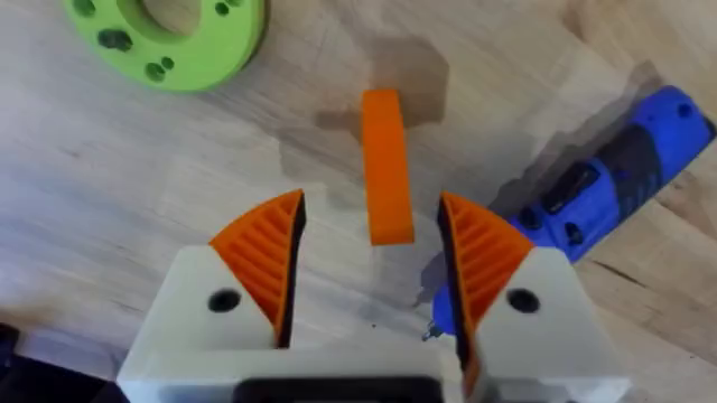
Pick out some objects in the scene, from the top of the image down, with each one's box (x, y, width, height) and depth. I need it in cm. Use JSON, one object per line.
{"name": "green plastic ring", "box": [65, 0, 199, 92], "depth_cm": 19.8}
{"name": "blue electric screwdriver", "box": [423, 86, 293, 254], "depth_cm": 21.7}
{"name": "orange rectangular block", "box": [363, 90, 52, 155], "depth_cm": 18.5}

